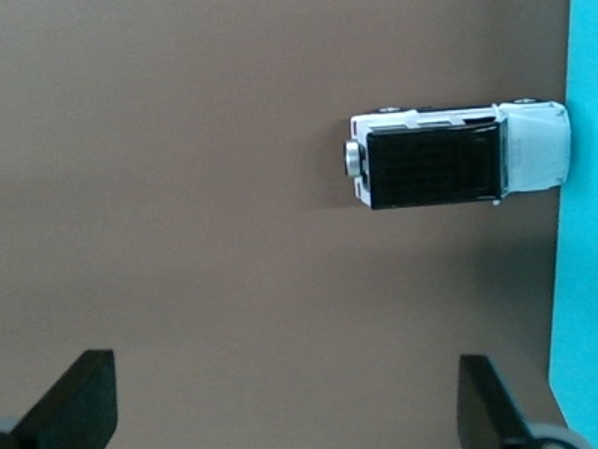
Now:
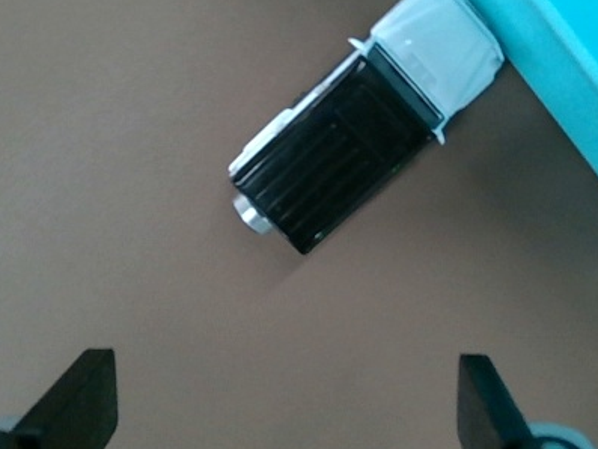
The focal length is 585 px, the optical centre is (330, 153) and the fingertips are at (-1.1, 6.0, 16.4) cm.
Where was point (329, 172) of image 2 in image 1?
[425, 173]
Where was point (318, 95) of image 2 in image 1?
[451, 121]
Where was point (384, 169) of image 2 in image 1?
[458, 196]
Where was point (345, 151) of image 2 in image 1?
[445, 169]
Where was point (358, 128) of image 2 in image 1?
[463, 162]
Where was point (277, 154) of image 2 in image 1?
[406, 140]
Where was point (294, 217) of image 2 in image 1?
[386, 183]
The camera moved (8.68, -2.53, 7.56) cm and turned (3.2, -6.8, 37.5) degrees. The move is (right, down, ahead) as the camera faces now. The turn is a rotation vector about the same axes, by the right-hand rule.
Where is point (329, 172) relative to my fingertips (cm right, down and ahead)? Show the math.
Same point in image 1: (425, 173)
Lens distortion: small
Corrected for the turn = (425, 173) rotated by (-3.2, 6.8, -37.5) degrees = (496, 118)
Shift in x = 496 - 329 = 167 px
Pixels from centre = 496 - 330 = 166 px
Depth = (focal length * move right - pixels from centre * move ahead) / shift = (585 * 8.68 - 166 * 7.56) / 167 = (5077.8 - 1254.96) / 167 = 3822.84 / 167 = 22.9 cm
Right of the camera = (x - centre x) * depth / focal length = (329 - 330) * 22.9 / 585 = 0.0 cm
Down from the camera = (y - centre y) * depth / focal length = (172 - 153) * 22.9 / 585 = 0.7 cm
From the fingertips = (right, down, depth) - fingertips = (0.0, 0.7, 22.9) - (-1.1, 6.0, 16.4) = (1.1, -5.3, 6.5) cm
Between the fingers? no
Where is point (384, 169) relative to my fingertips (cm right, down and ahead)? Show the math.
Same point in image 1: (458, 196)
Lens distortion: small
Corrected for the turn = (458, 196) rotated by (-3.2, 6.8, -37.5) degrees = (539, 116)
Shift in x = 539 - 384 = 155 px
Pixels from centre = 539 - 330 = 209 px
Depth = (focal length * move right - pixels from centre * move ahead) / shift = (585 * 8.68 - 209 * 7.56) / 155 = (5077.8 - 1580.04) / 155 = 3497.76 / 155 = 22.6 cm
Right of the camera = (x - centre x) * depth / focal length = (384 - 330) * 22.6 / 585 = 2.1 cm
Down from the camera = (y - centre y) * depth / focal length = (169 - 153) * 22.6 / 585 = 0.6 cm
From the fingertips = (right, down, depth) - fingertips = (2.1, 0.6, 22.6) - (-1.1, 6.0, 16.4) = (3.2, -5.4, 6.2) cm
Between the fingers? no
